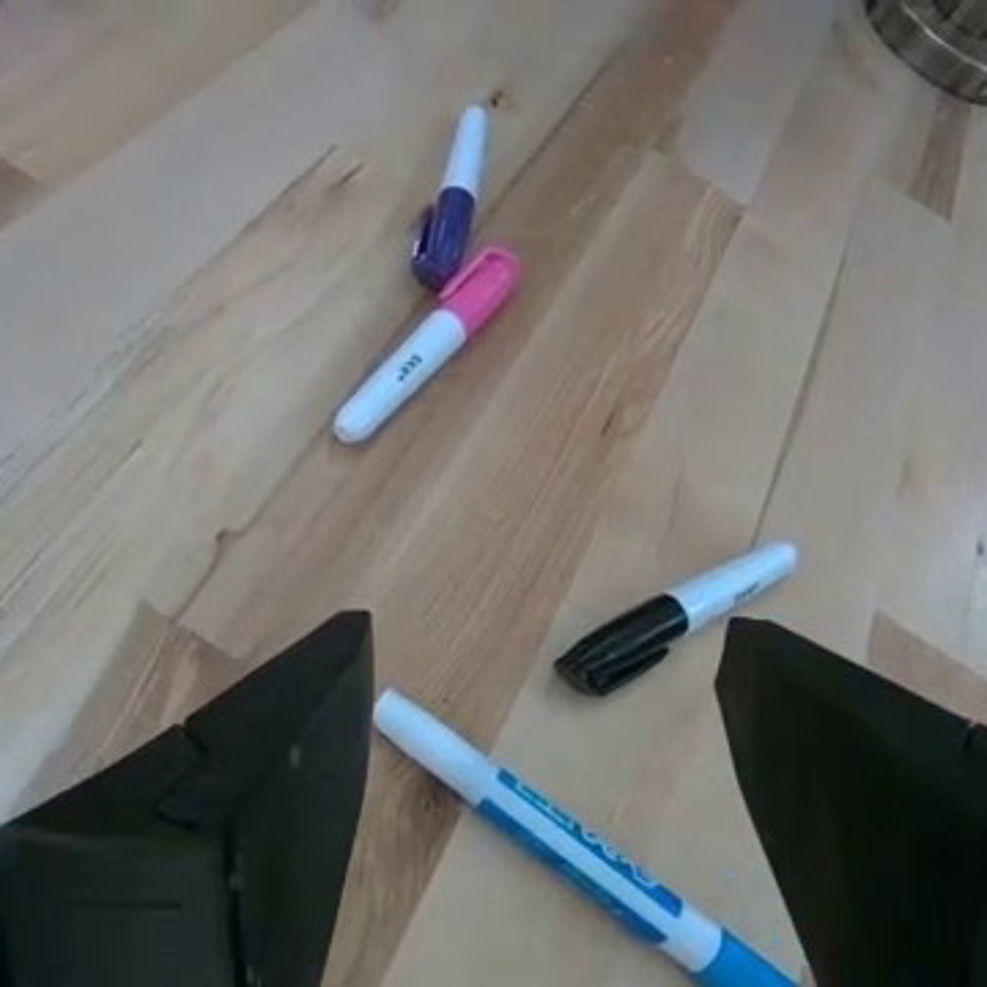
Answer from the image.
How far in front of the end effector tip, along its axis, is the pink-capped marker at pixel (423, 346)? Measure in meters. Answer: 0.146
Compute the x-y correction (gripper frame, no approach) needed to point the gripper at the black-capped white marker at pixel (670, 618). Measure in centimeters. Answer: right: 4.0, down: 4.9
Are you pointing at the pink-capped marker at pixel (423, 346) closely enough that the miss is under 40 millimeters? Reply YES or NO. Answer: YES
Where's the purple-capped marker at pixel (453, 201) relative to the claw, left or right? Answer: left
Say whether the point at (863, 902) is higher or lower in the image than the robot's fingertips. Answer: lower
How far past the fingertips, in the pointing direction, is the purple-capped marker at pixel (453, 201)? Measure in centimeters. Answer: 19.6
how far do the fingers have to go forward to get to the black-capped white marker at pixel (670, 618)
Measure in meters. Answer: 0.105
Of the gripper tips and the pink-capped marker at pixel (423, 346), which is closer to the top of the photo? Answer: the pink-capped marker at pixel (423, 346)
